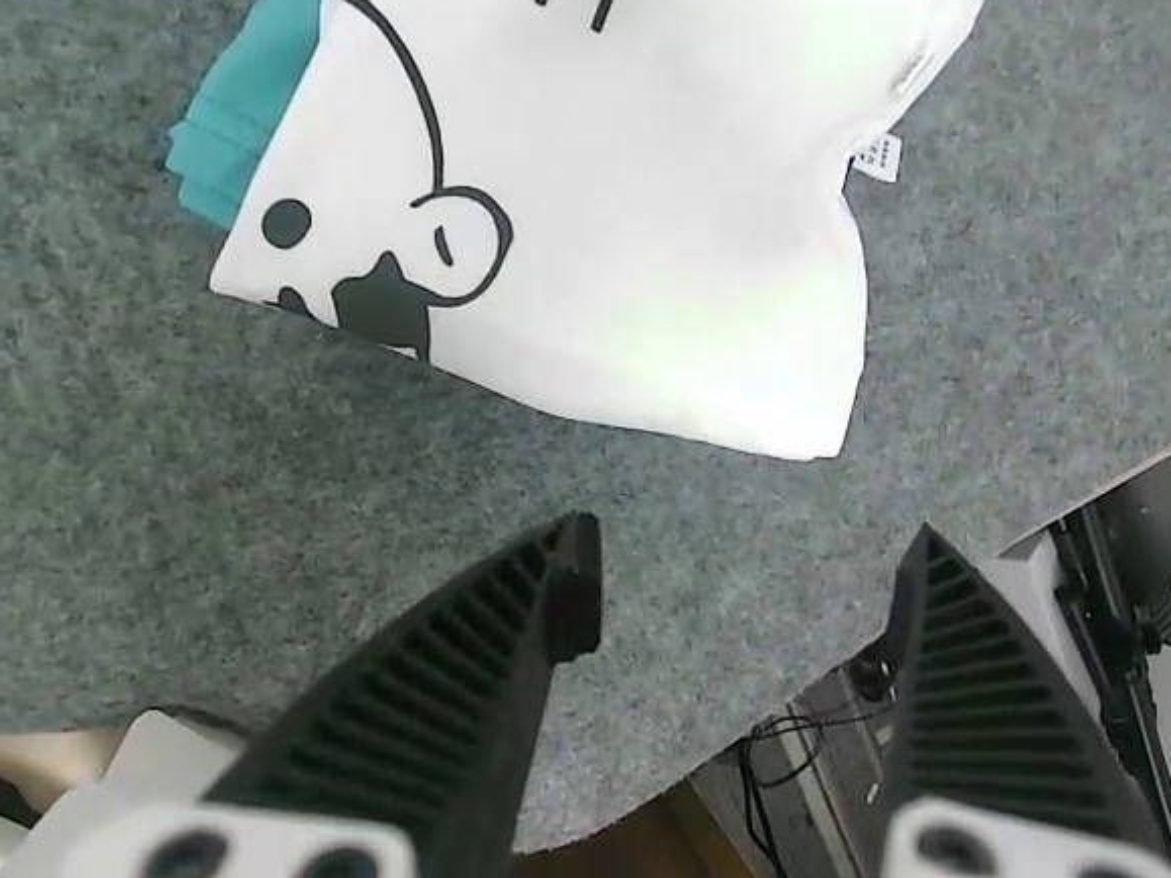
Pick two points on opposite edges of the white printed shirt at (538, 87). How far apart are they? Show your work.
Actual size ≈ 12.2 cm
Endpoints: (323, 19), (839, 184)
Size in the image = √((839 − 323)² + (184 − 19)²) = 542 px
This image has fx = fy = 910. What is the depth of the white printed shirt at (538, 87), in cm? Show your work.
Distance from the camera = focal length × actual size / size in the image = 910 × 12.2 / 542 = 20.5 cm
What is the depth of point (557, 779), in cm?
25.2
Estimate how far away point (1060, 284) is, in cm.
33.1
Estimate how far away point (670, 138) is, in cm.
20.9
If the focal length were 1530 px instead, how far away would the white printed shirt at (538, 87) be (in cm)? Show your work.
Distance from the camera = focal length × actual size / size in the image = 1530 × 12.2 / 542 = 34.4 cm
